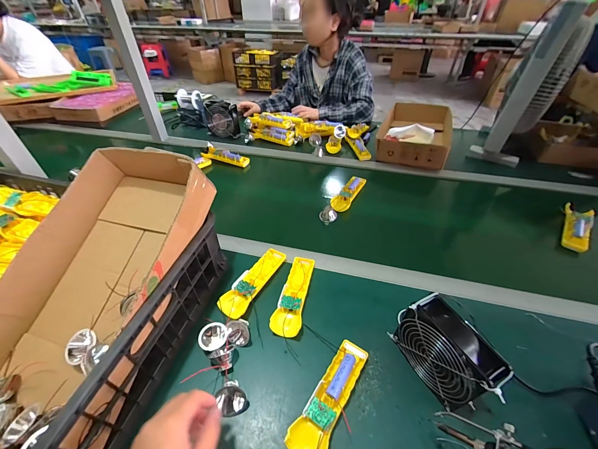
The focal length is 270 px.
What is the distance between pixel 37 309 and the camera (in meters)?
0.42

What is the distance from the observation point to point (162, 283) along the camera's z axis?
0.38 m

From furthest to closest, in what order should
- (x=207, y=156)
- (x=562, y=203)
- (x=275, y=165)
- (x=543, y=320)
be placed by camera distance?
(x=275, y=165) > (x=207, y=156) > (x=562, y=203) > (x=543, y=320)

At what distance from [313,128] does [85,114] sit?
903 millimetres

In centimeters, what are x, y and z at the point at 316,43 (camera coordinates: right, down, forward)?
(7.4, -76.4, 112.3)

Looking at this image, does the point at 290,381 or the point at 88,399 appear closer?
the point at 88,399

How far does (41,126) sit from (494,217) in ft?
5.92

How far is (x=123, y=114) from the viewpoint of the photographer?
1.17 m

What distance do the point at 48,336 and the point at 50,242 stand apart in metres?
0.14

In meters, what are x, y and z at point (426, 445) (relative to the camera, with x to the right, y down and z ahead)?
(0.165, 0.286, 0.344)

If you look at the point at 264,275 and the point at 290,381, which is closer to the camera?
the point at 290,381

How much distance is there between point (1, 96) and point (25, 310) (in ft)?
4.35

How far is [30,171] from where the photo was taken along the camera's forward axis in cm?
60.8

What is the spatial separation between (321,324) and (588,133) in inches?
43.11

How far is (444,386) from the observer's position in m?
0.36

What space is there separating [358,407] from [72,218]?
0.54 metres

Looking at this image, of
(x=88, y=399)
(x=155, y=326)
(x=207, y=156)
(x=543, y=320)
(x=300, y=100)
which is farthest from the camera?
(x=300, y=100)

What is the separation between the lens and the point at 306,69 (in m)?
1.25

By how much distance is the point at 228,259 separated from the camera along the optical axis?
0.58 m

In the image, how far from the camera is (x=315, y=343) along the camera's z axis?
445 mm

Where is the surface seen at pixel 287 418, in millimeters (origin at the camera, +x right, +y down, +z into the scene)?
(-15, 269, 369)

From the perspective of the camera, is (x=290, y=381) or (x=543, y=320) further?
(x=543, y=320)

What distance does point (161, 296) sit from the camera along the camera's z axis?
14.83 inches
